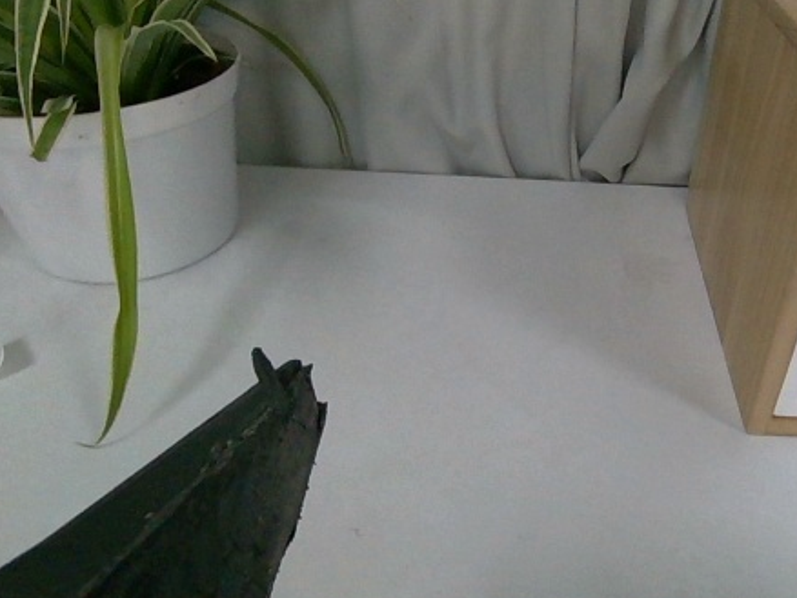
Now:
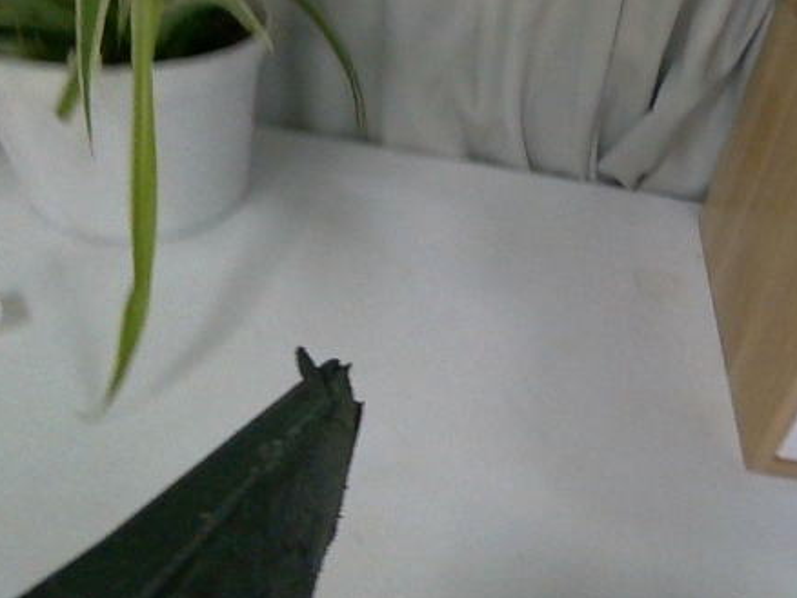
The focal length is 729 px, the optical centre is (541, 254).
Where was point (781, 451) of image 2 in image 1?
[776, 410]
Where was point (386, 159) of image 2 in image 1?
[372, 181]
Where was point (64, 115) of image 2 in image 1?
[41, 157]
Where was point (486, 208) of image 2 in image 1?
[473, 216]
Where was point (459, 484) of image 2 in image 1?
[456, 475]
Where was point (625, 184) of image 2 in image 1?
[609, 178]
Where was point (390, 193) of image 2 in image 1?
[377, 212]
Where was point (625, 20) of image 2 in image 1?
[582, 15]
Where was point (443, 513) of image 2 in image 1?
[441, 503]
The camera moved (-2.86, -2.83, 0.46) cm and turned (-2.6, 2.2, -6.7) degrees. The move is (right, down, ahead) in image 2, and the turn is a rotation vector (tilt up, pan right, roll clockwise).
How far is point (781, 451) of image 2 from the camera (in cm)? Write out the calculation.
Same point in image 1: (776, 410)
Lens distortion: small
Corrected for the turn = (776, 410) rotated by (2.6, -2.2, 6.7) degrees = (726, 398)
Shift in x = 726 - 781 = -55 px
Pixels from centre = 726 - 541 = 185 px
Depth = (focal length * move right - pixels from centre * move ahead) / shift = (729 * (-2.86) - 185 * 0.46) / (-55) = (-2084.94 - 85.1) / (-55) = -2170.04 / (-55) = 39.5 cm
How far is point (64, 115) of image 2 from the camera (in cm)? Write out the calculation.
Same point in image 1: (41, 157)
Lens distortion: small
Corrected for the turn = (41, 157) rotated by (2.6, -2.2, 6.7) degrees = (11, 58)
Shift in y = 58 - 115 = -57 px
Pixels from centre = 58 - 254 = -196 px
Depth = (focal length * move down - pixels from centre * move ahead) / shift = (729 * (-2.83) - (-196) * 0.46) / (-57) = (-2063.07 - (-90.16)) / (-57) = -1972.91 / (-57) = 34.6 cm
